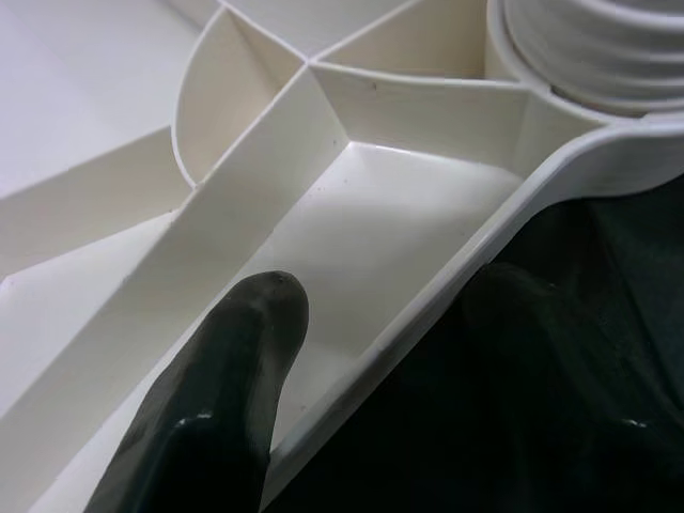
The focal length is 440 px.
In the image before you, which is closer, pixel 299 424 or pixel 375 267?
pixel 299 424

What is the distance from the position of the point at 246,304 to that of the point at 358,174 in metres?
0.074

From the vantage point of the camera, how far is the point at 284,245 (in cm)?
14.4

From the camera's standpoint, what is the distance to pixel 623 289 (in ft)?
0.325

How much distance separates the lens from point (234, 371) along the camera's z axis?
0.199 ft

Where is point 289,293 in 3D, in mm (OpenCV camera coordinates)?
(-11, 7, 84)

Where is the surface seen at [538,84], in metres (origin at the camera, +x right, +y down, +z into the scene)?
(0.042, -0.037, 0.095)

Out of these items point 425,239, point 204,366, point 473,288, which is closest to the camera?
point 204,366

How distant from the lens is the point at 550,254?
95 mm

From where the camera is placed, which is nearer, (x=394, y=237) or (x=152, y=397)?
(x=152, y=397)

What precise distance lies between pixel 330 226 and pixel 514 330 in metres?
0.080

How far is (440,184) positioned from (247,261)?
0.223 ft

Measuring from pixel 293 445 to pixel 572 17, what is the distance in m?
0.087

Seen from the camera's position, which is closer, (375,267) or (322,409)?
(322,409)

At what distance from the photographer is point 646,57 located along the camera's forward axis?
71mm

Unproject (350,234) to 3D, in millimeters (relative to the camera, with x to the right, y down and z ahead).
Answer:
(1, -7, 139)

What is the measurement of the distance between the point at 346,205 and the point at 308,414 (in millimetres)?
78

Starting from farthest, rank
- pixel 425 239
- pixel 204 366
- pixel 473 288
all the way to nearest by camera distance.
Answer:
pixel 425 239, pixel 473 288, pixel 204 366

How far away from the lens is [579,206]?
0.106 m

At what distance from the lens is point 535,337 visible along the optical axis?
0.067 meters

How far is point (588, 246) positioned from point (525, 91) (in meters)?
0.042

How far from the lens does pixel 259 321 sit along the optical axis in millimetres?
72

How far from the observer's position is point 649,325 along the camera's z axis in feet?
0.307
